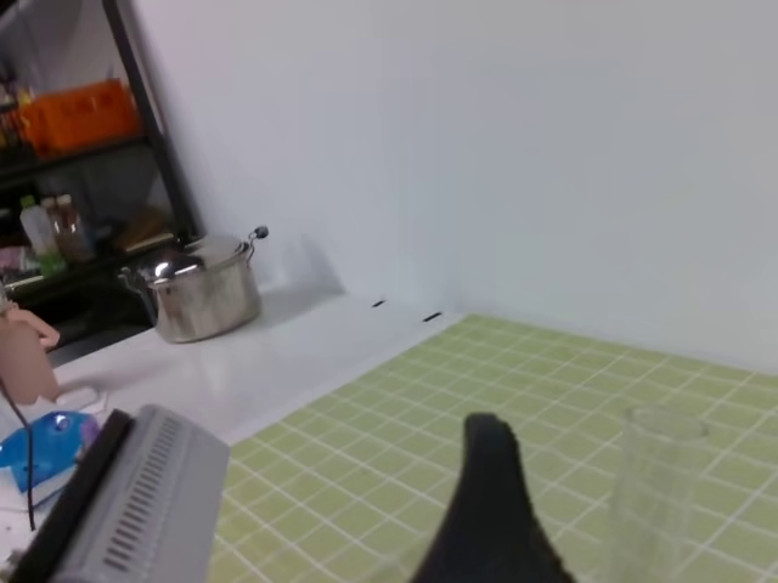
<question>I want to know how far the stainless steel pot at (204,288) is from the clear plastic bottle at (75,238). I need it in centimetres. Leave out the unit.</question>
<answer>76.1</answer>
